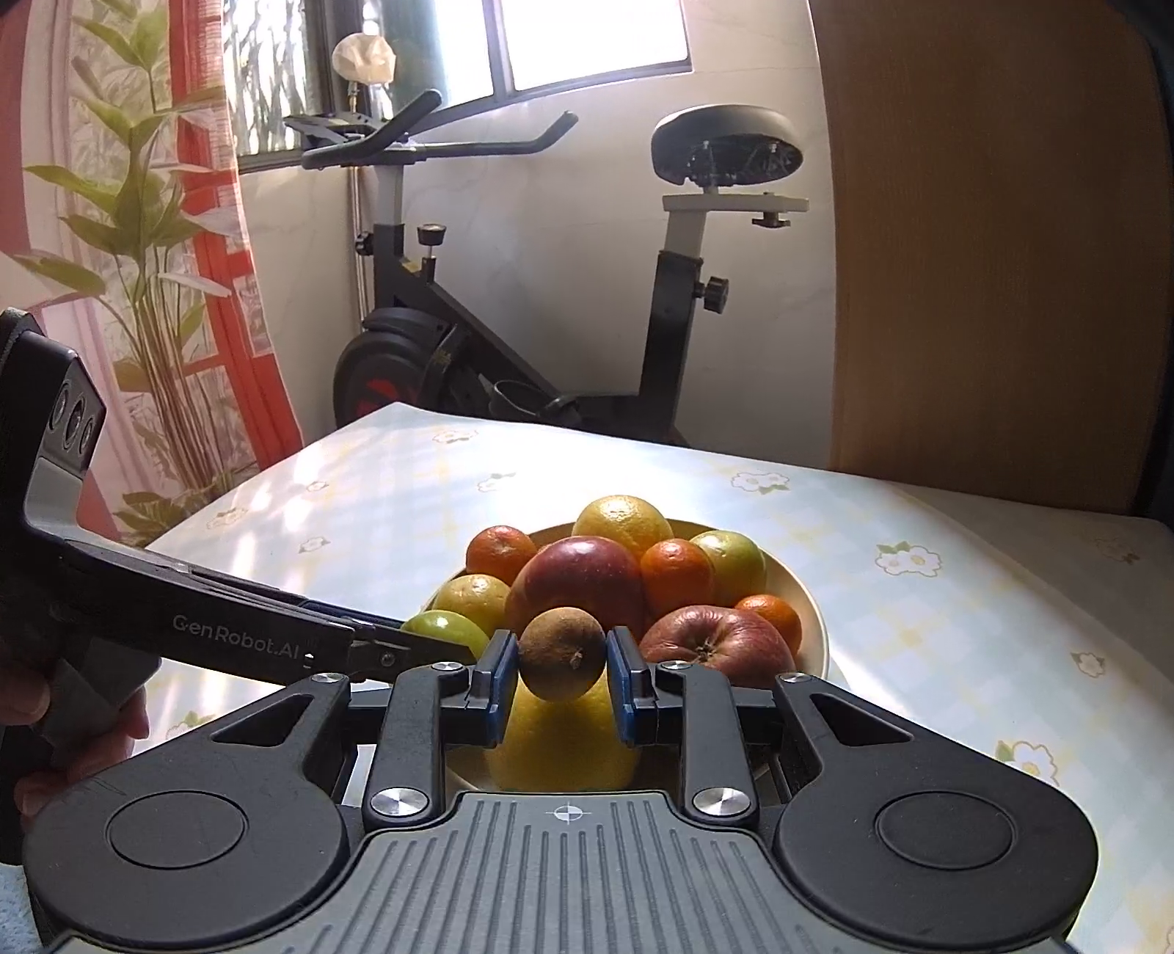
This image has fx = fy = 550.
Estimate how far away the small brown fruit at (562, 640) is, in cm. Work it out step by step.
Physical size ≈ 2.4 cm
Endpoints: (562, 607), (562, 701)
Size in pixels = 701 − 607 = 94 px
Distance = focal length × physical size ÷ size in pixels = 550 × 2.4 ÷ 94 = 14.0 cm
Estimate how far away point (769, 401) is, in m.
1.03
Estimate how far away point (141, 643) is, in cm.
10.3
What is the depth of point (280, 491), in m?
0.50
